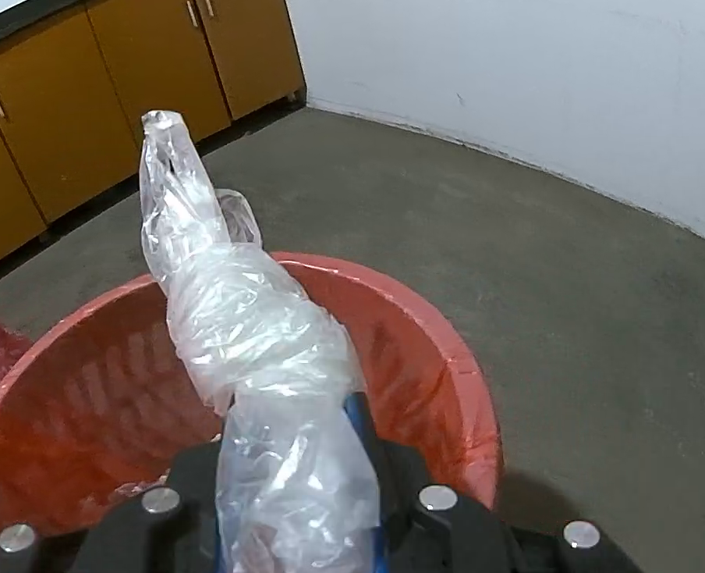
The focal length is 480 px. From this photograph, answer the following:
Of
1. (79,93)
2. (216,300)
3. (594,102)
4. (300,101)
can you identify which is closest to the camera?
(216,300)

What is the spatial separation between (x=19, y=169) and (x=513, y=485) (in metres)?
1.61

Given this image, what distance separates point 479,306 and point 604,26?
0.71m

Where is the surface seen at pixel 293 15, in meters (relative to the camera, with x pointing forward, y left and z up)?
(1.646, 0.204, 1.055)

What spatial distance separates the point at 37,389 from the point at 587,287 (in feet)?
3.12

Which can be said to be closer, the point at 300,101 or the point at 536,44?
the point at 536,44

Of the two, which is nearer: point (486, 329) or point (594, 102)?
point (486, 329)

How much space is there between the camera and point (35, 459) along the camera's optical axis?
0.23 metres

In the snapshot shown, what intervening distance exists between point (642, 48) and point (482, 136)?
604mm

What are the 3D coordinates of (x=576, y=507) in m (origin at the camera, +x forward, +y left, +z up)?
(0.584, -0.331, -0.312)

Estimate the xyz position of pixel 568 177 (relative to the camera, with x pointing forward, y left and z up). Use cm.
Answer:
(120.8, -60.3, 29.7)

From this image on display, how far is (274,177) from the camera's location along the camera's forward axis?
4.874ft

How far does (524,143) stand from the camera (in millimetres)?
1262

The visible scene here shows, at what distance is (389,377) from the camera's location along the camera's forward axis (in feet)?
0.93

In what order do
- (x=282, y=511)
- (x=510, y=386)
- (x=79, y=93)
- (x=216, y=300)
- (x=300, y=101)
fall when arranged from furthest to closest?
(x=300, y=101)
(x=79, y=93)
(x=510, y=386)
(x=216, y=300)
(x=282, y=511)

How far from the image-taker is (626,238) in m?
1.00

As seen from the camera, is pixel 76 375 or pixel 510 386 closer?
pixel 76 375

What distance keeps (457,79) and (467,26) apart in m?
0.18

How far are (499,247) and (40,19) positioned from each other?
1.49m

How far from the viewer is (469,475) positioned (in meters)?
0.17

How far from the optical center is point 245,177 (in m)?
1.52

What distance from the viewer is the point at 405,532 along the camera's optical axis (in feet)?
0.23

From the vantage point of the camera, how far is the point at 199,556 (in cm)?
6.4
